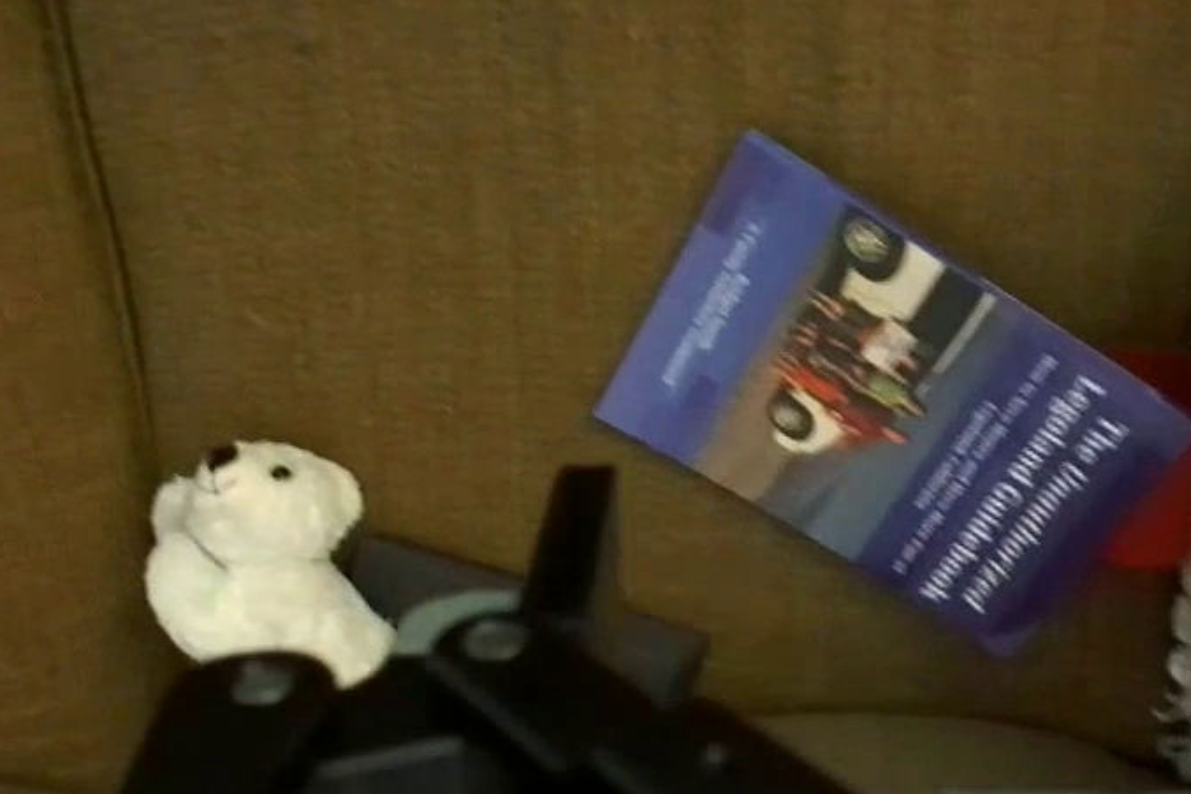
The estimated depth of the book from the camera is 58.3cm.
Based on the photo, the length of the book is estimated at 22.9cm.
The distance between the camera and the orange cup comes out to 56.7cm.
